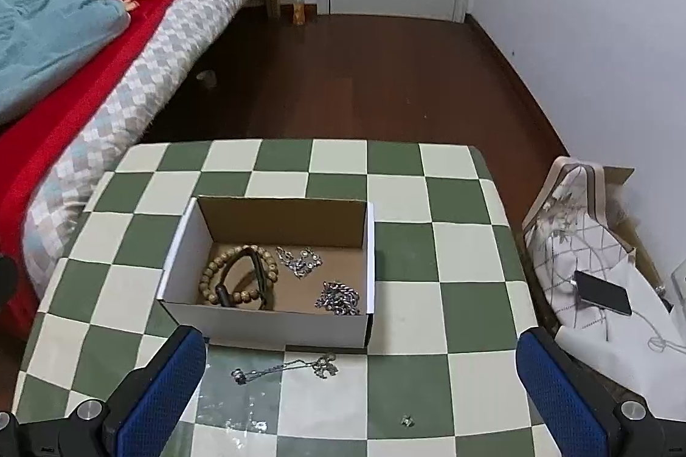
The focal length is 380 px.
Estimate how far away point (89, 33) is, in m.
0.62
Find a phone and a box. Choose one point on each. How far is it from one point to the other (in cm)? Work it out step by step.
Phone: pixel (593, 290), depth: about 65.1 cm
Box: pixel (337, 227), depth: about 38.7 cm
Gap in the image plane: about 51.8 cm
Depth gap = 65.1 - 38.7 = 26.4 cm
Distance = sqrt(gap in the image plane^2 + depth gap^2) = sqrt(51.8^2 + 26.4^2) = 58.1 cm
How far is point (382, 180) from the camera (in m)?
0.48
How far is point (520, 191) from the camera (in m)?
1.15
